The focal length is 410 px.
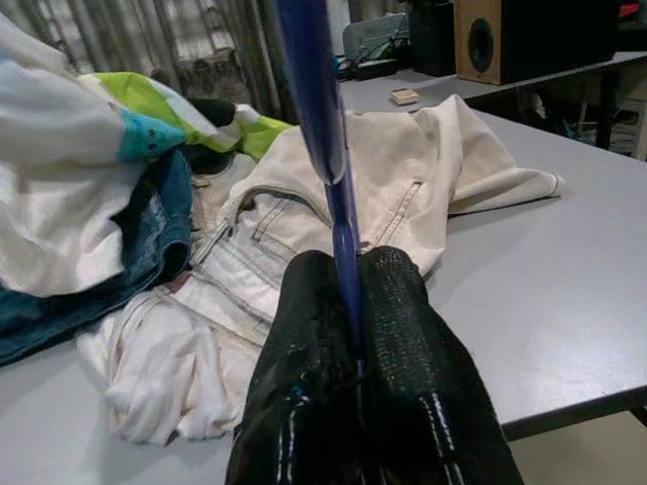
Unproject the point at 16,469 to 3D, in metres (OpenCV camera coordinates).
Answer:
(-0.180, 0.134, 0.248)

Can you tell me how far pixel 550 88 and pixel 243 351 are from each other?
2.883ft

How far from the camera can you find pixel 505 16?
31.76 inches

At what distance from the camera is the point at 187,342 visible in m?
0.26

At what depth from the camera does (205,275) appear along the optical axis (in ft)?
1.11

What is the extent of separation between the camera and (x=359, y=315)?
0.07 metres

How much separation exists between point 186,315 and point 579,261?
303 millimetres

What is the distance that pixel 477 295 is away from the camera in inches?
11.73

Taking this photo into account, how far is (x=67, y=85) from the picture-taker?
34.0cm

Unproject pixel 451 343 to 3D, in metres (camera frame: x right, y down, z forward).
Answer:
(0.019, 0.015, 0.062)

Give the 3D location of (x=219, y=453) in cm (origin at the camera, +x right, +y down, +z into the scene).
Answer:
(-5.6, 11.5, 22.8)

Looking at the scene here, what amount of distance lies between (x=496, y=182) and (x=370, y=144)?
0.409 feet

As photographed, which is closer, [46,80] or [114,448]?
[114,448]

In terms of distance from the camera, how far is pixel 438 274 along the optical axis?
32.8cm

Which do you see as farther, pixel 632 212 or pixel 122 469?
pixel 632 212

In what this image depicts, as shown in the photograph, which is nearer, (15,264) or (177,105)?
(15,264)

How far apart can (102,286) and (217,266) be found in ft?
0.39

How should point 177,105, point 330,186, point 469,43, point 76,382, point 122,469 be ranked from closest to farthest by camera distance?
1. point 330,186
2. point 122,469
3. point 76,382
4. point 177,105
5. point 469,43

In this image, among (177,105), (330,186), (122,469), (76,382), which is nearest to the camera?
(330,186)

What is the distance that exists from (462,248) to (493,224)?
1.98 inches

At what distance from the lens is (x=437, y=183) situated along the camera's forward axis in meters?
0.35

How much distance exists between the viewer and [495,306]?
0.28 meters

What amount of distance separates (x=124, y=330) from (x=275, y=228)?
139 millimetres
